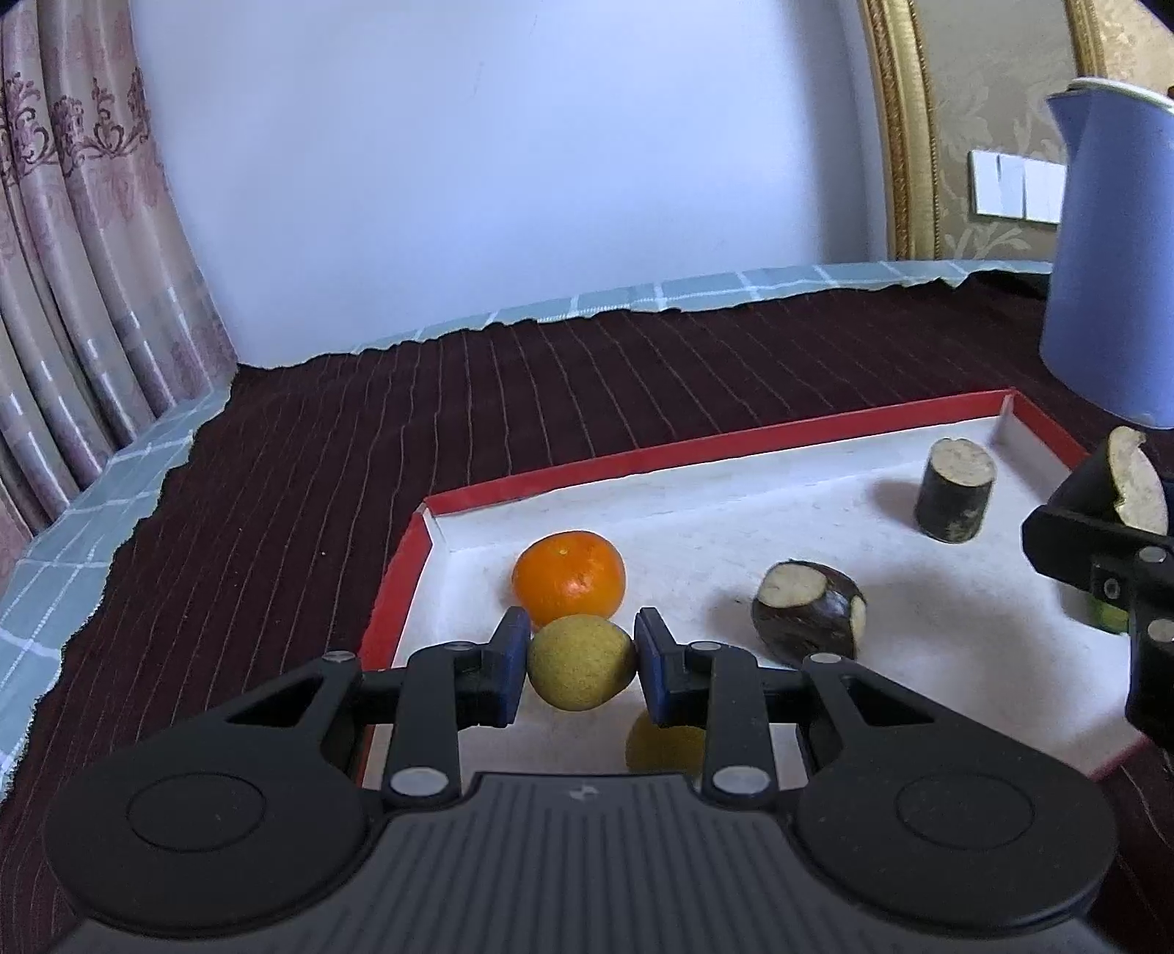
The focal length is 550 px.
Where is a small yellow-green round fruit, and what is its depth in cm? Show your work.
Position in the image: (579, 664)
Endpoints: (577, 614), (585, 710)
Apparent size = √((585 − 577)² + (710 − 614)²) = 96 px
Physical size ≈ 2.4 cm
Depth = focal length × physical size / apparent size = 550 × 2.4 / 96 = 13.8 cm
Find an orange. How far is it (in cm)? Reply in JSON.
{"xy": [569, 573], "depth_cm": 20.2}
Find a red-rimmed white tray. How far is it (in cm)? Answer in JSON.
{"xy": [734, 439], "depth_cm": 24.2}
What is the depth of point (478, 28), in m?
0.577
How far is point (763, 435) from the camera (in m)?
0.241
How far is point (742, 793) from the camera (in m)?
0.058
